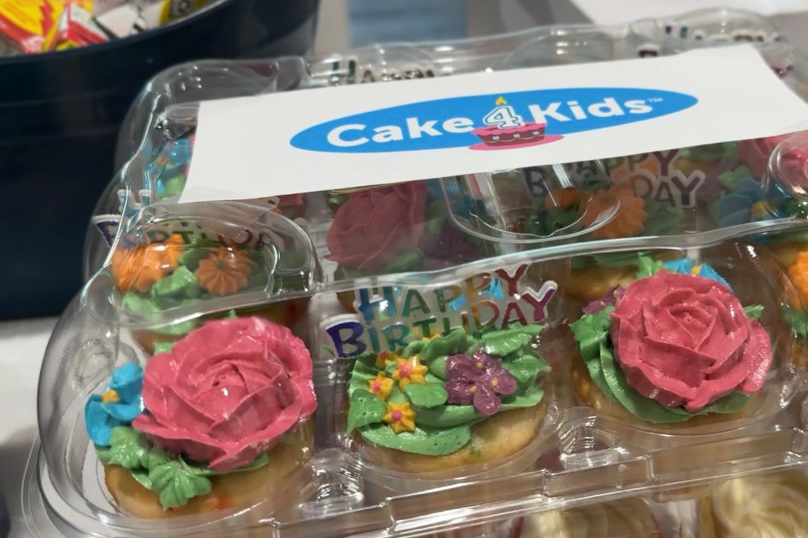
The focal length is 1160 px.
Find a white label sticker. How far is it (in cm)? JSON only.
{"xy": [485, 125], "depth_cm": 41.1}
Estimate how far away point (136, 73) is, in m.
0.451
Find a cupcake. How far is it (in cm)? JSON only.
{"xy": [206, 420], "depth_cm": 34.0}
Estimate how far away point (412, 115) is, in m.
0.421
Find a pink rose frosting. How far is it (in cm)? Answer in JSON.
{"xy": [226, 391], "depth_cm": 34.4}
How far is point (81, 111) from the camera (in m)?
0.440
